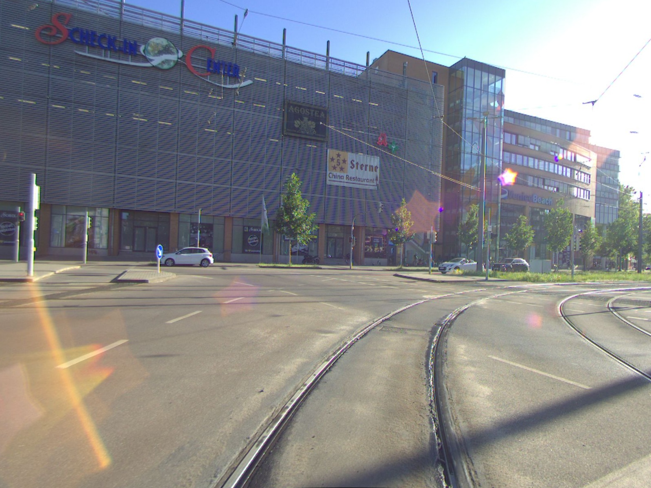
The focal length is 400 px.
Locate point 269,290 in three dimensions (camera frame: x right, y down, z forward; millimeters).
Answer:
(-1721, 1398, 12530)

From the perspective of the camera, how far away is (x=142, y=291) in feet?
35.8

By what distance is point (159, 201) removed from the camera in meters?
40.7

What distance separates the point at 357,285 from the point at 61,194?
3364cm

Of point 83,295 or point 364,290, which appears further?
point 364,290

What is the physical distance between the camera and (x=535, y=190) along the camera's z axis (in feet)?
226

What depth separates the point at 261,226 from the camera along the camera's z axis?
140 feet

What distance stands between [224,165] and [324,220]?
1272 cm

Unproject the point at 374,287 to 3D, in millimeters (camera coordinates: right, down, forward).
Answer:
(1959, 1655, 15594)

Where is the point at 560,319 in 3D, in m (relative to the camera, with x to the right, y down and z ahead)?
(5.64, 1.73, 9.29)

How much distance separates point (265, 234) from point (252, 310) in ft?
123

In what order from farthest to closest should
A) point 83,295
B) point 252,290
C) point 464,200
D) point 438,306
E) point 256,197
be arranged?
point 464,200 → point 256,197 → point 252,290 → point 438,306 → point 83,295

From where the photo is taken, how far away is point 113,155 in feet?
129

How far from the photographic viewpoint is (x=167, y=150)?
40.9 metres

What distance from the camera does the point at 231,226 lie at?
43943 millimetres

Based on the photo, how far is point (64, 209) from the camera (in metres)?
38.4

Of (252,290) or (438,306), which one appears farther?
(252,290)

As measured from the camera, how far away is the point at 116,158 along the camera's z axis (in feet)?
129

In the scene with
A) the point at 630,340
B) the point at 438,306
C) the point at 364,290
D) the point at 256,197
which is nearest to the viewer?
the point at 630,340

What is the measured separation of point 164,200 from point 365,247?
76.3 ft

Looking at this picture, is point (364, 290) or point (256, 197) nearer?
point (364, 290)

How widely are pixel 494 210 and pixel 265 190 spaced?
118 feet

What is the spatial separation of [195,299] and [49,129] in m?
37.2
